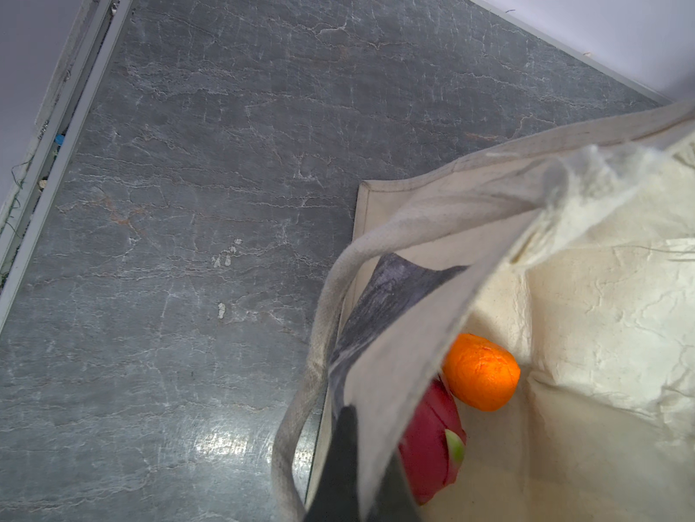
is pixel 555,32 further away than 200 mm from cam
Yep
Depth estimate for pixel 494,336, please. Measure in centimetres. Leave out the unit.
30.7
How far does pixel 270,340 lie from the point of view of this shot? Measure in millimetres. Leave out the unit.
309
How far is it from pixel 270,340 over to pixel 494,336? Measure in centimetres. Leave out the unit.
23.5
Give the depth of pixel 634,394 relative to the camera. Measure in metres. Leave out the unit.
0.238
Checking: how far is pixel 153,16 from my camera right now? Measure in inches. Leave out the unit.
12.6
